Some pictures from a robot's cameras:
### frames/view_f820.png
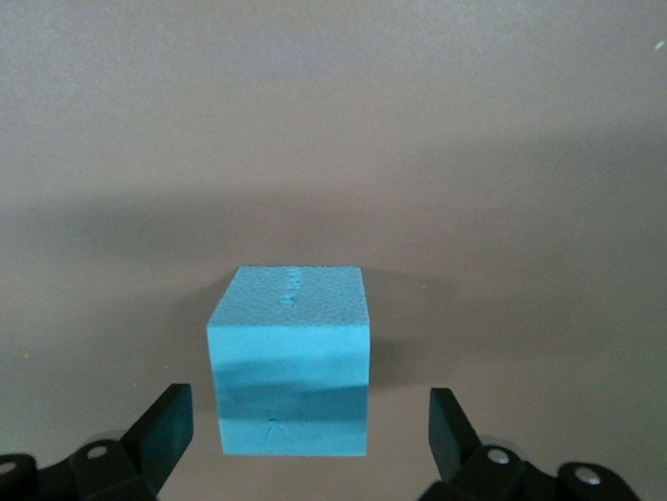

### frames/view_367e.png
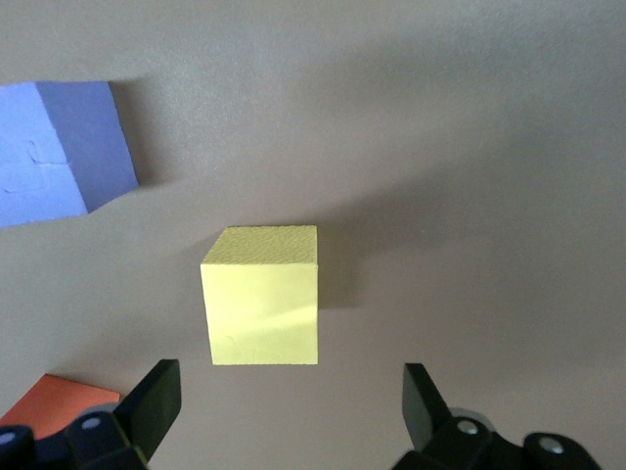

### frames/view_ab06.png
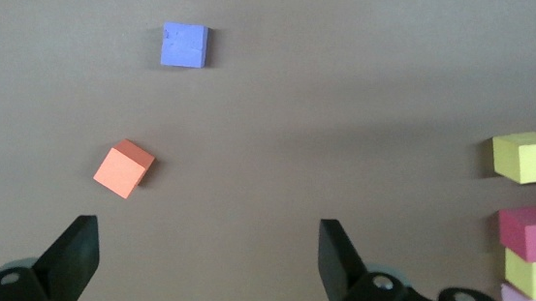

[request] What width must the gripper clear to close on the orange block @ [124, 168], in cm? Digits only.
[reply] 6.3
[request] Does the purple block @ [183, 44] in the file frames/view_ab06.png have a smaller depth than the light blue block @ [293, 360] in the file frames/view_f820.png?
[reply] No
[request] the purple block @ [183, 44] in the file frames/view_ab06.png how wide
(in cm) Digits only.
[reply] 6.8
